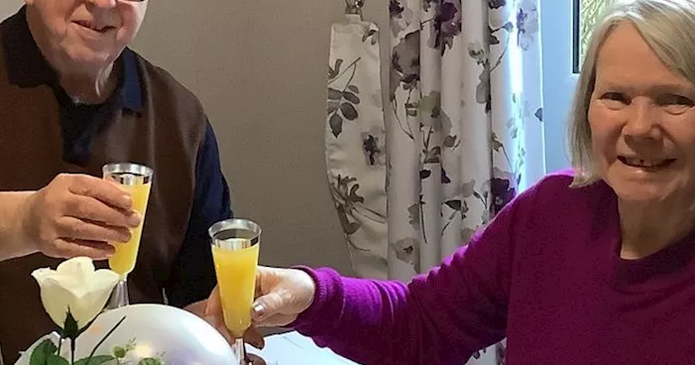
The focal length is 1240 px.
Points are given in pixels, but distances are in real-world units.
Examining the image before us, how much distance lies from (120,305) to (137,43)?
1587 millimetres

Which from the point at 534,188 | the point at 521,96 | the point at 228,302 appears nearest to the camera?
the point at 228,302

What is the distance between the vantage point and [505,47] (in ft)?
7.18

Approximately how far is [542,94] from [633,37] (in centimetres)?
84

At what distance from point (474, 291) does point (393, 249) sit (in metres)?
0.59

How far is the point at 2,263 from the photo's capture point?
6.15 ft

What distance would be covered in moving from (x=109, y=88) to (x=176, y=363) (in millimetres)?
973

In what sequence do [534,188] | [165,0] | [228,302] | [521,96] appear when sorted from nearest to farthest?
[228,302] → [534,188] → [521,96] → [165,0]

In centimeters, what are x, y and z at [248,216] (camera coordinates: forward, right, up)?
(307, -25, -9)

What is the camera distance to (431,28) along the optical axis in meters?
2.26

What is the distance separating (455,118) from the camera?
7.37 ft

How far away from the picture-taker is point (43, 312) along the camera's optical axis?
1.89m

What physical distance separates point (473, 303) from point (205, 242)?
49cm

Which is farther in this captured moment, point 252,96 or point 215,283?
point 252,96

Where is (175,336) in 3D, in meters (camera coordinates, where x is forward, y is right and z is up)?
(1.16, -0.16, -0.15)

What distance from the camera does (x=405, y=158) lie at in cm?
233

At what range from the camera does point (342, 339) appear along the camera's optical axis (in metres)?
1.76

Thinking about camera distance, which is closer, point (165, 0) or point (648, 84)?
point (648, 84)

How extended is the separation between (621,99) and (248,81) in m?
1.53

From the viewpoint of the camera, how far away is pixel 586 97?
5.44 ft

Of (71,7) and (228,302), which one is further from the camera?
(71,7)

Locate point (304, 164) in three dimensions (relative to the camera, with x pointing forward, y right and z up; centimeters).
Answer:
(287, -10, 4)

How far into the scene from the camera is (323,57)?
2.77 metres
